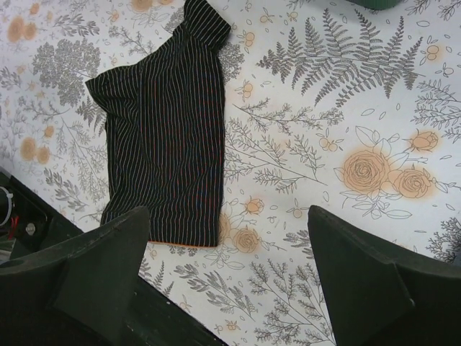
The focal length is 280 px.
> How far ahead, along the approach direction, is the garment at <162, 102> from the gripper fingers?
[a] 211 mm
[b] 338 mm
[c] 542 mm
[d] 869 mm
[a]
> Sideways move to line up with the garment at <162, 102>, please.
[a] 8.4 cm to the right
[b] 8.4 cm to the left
[b]
